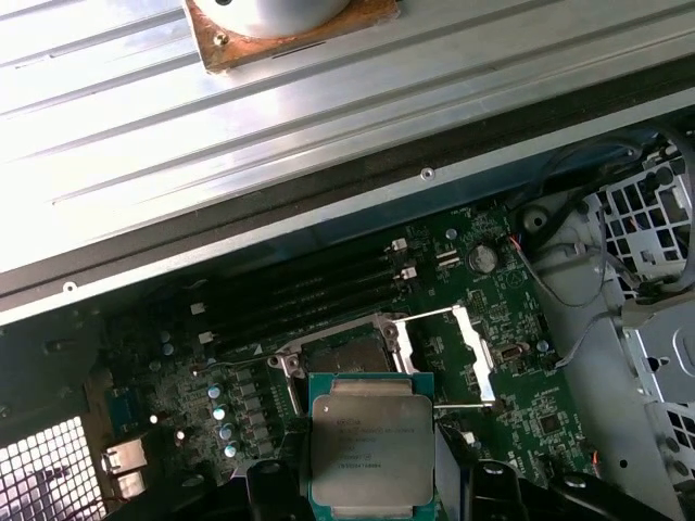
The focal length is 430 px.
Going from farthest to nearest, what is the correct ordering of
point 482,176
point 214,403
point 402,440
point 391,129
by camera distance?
1. point 391,129
2. point 214,403
3. point 482,176
4. point 402,440

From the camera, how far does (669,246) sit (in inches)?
9.86

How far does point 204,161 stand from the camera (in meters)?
0.337

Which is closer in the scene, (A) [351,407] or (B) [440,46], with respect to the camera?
(A) [351,407]

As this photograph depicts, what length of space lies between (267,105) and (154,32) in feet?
0.375

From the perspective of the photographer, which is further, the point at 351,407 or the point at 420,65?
the point at 420,65

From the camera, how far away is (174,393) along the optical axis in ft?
0.978

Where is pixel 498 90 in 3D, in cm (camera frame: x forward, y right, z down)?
(33.8, 12.0, -13.9)

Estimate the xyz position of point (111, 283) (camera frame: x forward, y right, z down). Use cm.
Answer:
(15.6, -8.7, 0.7)

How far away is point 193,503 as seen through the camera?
0.092m

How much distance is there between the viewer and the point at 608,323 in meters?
0.317

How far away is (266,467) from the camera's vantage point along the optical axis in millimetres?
109

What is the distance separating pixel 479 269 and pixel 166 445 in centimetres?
24.8

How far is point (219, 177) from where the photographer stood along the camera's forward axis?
0.336m

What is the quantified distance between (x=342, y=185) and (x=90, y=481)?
0.791ft

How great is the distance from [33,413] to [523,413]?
295mm

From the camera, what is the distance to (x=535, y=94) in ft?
1.106

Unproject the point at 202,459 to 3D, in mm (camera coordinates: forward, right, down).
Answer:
(295, -101, 134)

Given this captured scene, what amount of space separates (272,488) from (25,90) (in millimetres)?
399

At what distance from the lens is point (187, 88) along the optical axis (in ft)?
1.122

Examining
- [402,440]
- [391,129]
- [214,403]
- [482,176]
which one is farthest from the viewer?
[391,129]

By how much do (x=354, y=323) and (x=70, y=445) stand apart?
7.34 inches

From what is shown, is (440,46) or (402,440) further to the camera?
(440,46)
